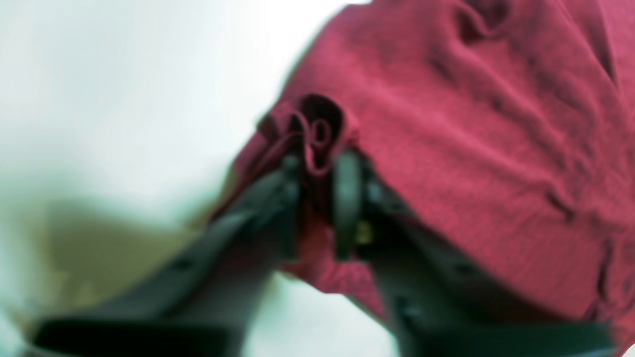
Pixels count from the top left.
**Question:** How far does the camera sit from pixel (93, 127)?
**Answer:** 11.6 cm from the camera.

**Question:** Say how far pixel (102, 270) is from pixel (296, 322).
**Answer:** It's about 11.3 cm.

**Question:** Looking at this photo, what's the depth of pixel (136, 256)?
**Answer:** Around 13.8 cm.

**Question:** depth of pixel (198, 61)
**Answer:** 11.8 cm from the camera.

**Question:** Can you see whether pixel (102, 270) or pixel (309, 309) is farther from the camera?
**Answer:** Farther: pixel (309, 309)

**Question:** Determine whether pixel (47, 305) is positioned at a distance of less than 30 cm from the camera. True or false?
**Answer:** true

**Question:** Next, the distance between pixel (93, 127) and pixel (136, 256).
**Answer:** Just about 6.6 cm.

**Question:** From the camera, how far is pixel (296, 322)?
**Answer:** That's 17.5 cm.

